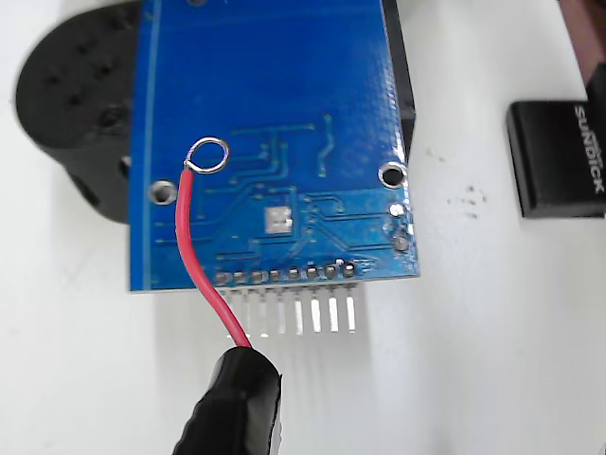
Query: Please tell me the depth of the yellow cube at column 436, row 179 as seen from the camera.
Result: no yellow cube visible
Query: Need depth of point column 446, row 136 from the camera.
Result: 11.4 in
